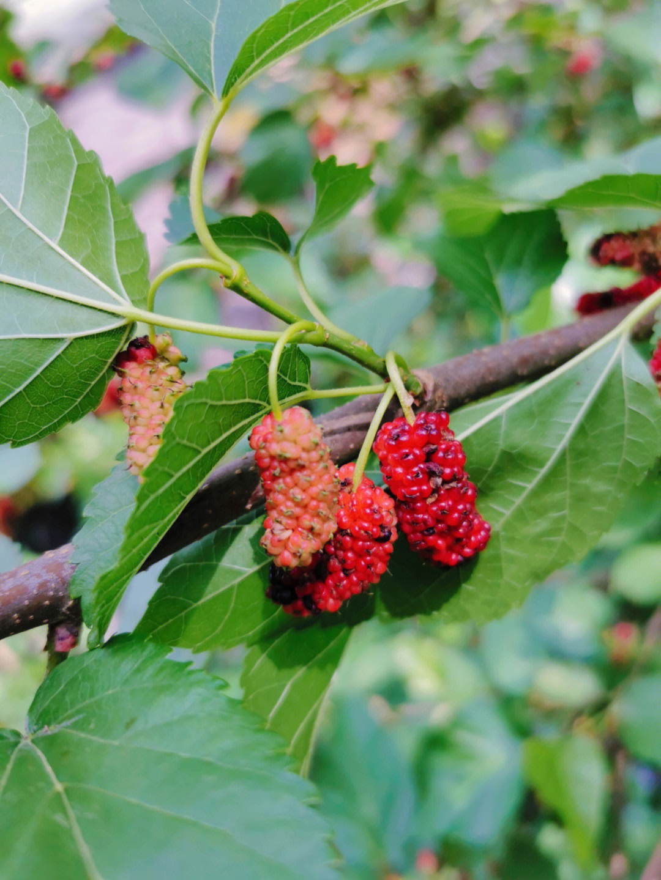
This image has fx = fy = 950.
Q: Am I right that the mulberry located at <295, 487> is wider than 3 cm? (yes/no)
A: No.
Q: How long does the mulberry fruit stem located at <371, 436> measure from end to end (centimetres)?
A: Approx. 1.8 cm.
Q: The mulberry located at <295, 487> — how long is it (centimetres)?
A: Approx. 2.2 cm.
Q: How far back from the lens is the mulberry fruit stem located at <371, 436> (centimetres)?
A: Approx. 15.0 cm.
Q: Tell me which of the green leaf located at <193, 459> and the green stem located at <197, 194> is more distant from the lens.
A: The green stem.
